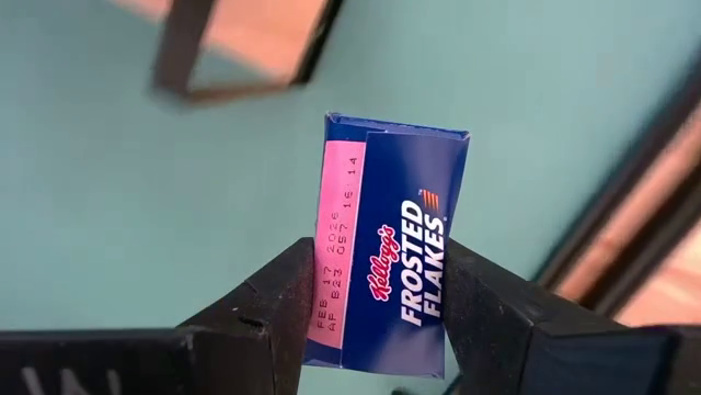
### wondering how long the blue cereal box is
Measured along its longest side, the blue cereal box is about 6.7 centimetres.

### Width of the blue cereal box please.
The real-world width of the blue cereal box is close to 3.5 centimetres.

